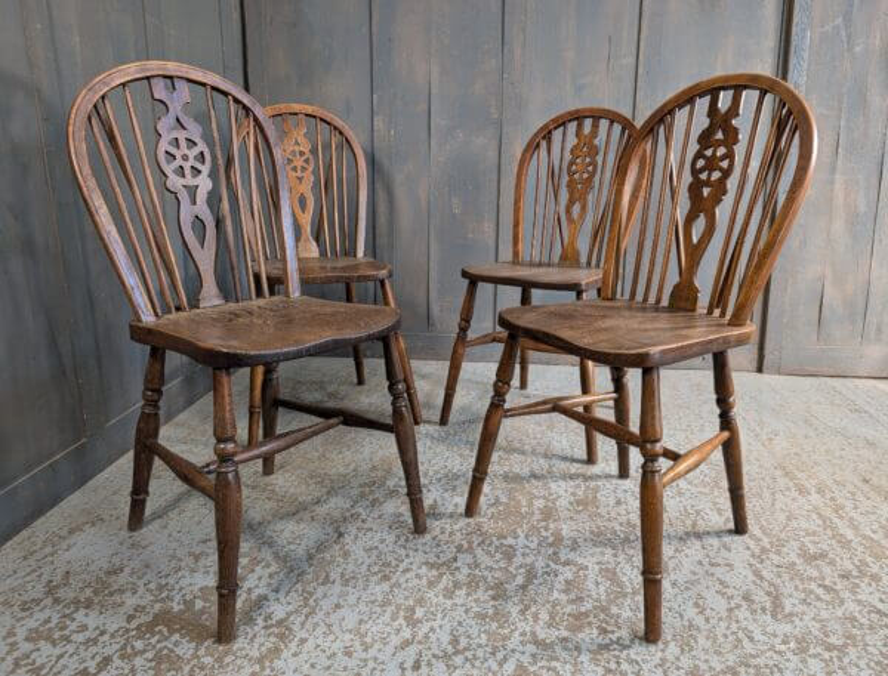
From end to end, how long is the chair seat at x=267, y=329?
That's around 0.43 metres.
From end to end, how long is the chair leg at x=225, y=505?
That's around 0.40 metres.
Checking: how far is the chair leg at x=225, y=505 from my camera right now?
The camera is 1.23 metres from the chair leg at x=225, y=505.
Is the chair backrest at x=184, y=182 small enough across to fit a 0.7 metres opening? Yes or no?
yes
